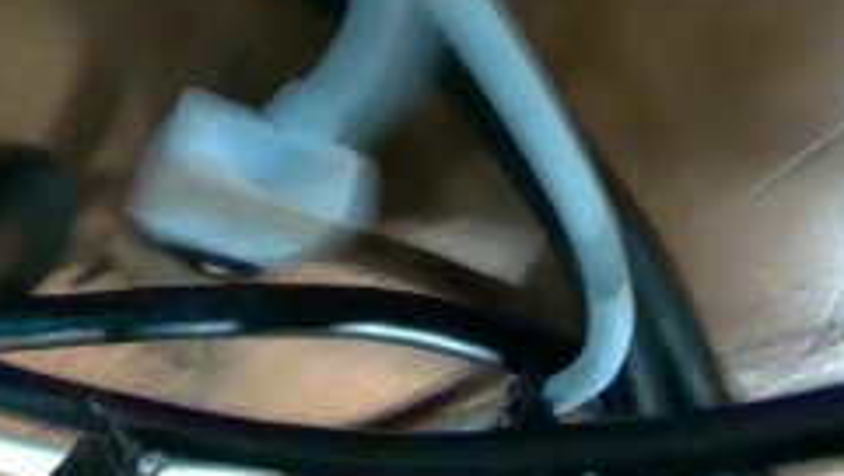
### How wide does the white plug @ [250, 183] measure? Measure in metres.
About 0.018m

